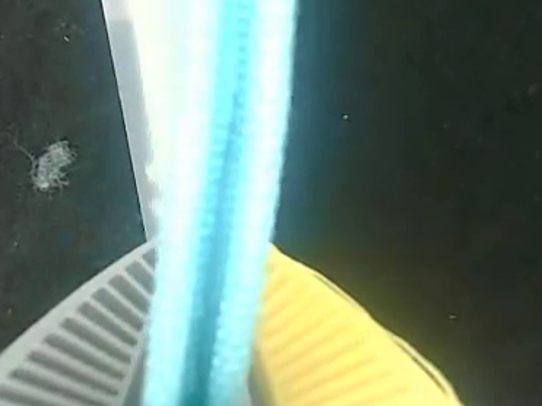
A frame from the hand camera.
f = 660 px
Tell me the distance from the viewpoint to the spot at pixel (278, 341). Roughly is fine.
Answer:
10 cm
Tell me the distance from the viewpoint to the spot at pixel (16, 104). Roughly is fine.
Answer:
19 cm
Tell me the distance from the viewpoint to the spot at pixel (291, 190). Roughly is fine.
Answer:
21 cm
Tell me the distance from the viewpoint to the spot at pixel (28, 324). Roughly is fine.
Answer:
20 cm
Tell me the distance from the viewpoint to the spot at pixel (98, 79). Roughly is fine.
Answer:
19 cm
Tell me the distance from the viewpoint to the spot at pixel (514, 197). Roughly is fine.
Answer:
22 cm
